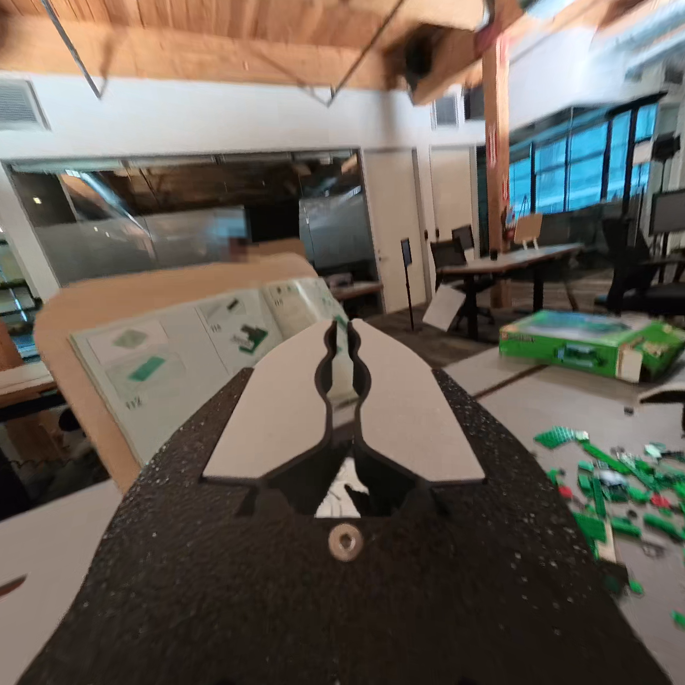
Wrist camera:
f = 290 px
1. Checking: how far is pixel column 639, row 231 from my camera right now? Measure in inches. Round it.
That's 83 in.
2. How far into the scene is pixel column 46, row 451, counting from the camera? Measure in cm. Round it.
204 cm from the camera.
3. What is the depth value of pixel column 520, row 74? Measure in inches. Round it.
It's about 157 in away.
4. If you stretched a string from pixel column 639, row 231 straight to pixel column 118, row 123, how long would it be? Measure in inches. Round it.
approx 183 in
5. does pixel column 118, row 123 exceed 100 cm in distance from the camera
yep
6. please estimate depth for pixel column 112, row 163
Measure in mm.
Approximately 2960 mm.
